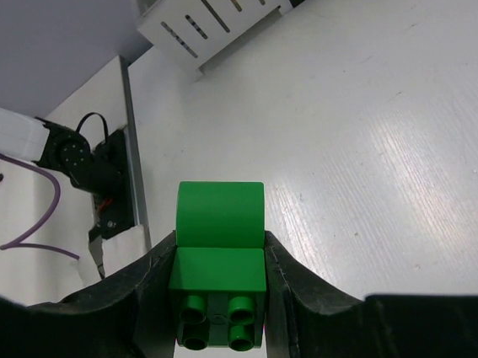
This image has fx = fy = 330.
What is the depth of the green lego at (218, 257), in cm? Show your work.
Real span ≈ 5.9 cm
Opposite edges: (217, 345), (219, 182)
Span in pixels = √((219 - 217)² + (345 - 182)²) = 163 px
Distance from the camera = focal length × real span / span in pixels = 330 × 5.9 / 163 = 11.9 cm
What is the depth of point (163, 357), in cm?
10.1
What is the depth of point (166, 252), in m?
0.113
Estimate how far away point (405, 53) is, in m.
0.371
